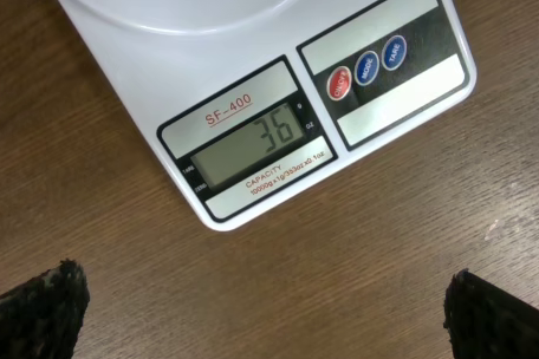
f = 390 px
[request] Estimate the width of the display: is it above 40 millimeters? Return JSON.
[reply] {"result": false}
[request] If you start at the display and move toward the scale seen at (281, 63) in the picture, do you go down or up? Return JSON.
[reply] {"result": "up"}
